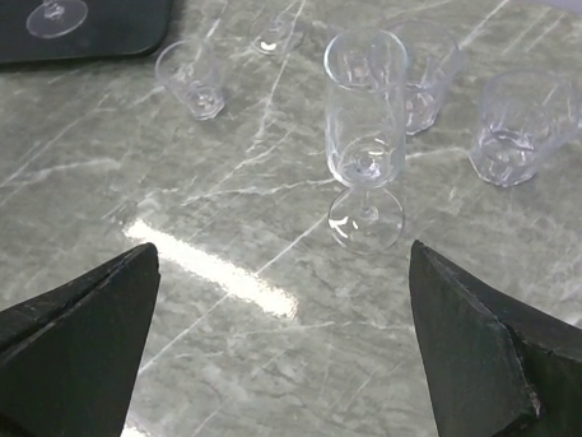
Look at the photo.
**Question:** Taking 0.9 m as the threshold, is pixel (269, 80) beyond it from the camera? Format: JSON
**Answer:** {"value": false}

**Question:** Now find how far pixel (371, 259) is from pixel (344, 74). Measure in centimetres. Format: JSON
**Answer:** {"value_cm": 23.3}

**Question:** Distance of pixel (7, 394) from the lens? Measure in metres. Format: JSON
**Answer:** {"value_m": 0.075}

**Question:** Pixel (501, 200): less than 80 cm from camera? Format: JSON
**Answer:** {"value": true}

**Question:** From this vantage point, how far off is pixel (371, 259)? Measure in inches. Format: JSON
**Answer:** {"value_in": 19.0}

